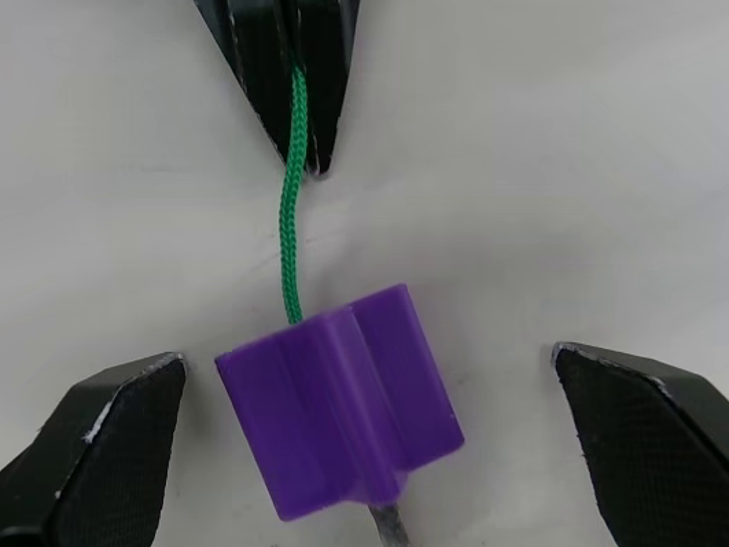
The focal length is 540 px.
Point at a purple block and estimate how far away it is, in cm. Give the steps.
Location: (342, 406)
Edges: (309, 320), (383, 505)
Size in the image = √((383 − 309)² + (505 − 320)²) = 199 px
Physical size ≈ 3.0 cm
Distance = focal length × physical size ÷ size in the image = 540 × 3.0 ÷ 199 = 8.1 cm
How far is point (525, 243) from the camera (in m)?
0.107
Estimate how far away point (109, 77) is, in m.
0.106
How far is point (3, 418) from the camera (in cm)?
10.1
